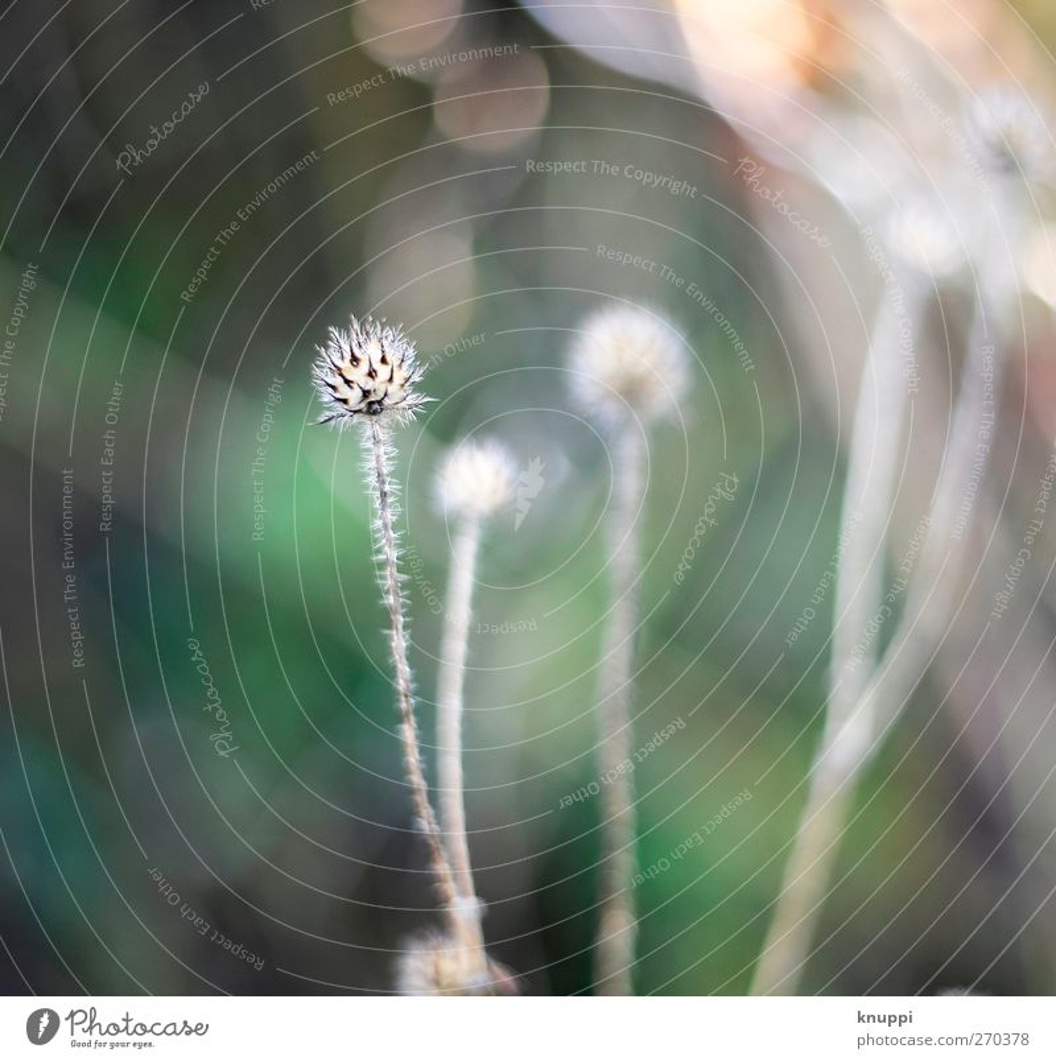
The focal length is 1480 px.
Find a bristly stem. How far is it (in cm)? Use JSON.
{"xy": [846, 642], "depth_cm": 16.8}
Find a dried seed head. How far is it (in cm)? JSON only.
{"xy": [450, 970], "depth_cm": 16.7}
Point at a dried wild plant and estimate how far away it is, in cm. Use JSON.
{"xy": [871, 506], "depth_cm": 16.7}
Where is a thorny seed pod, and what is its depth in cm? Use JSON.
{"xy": [627, 363], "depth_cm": 16.5}
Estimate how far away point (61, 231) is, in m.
0.165
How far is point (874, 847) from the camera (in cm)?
16.8
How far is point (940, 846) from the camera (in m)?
0.168
